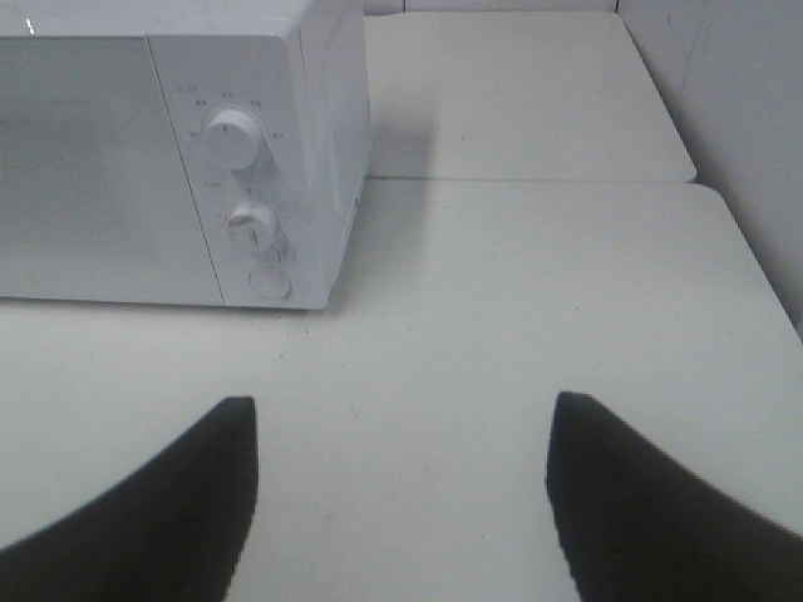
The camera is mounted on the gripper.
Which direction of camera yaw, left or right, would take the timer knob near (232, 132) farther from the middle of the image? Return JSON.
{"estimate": "right"}

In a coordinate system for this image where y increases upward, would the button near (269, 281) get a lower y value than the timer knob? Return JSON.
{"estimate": "yes"}

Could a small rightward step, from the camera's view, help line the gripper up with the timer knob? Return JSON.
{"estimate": "no"}

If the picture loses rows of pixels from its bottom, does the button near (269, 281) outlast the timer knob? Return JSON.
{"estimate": "no"}

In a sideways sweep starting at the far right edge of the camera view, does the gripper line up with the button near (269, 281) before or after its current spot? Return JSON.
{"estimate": "after"}

